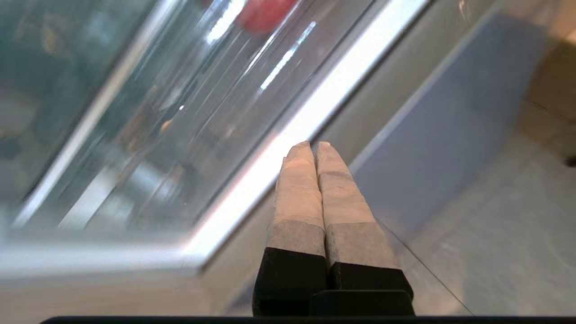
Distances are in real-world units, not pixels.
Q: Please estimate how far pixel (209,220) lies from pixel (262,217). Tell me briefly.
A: The 3D distance between pixel (209,220) and pixel (262,217) comes to 2.8 inches.
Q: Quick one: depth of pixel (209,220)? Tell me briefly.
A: From the lens, pixel (209,220) is about 15.2 inches away.
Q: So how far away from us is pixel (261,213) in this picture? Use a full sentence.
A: From where the picture was taken, pixel (261,213) is about 15.2 inches away.
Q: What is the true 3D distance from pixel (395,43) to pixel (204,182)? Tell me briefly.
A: The distance separating pixel (395,43) and pixel (204,182) is roughly 11.3 inches.
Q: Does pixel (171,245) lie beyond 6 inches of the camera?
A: Yes
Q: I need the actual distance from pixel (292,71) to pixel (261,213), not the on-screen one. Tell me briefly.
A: Pixel (292,71) and pixel (261,213) sit about 7.3 inches from each other.
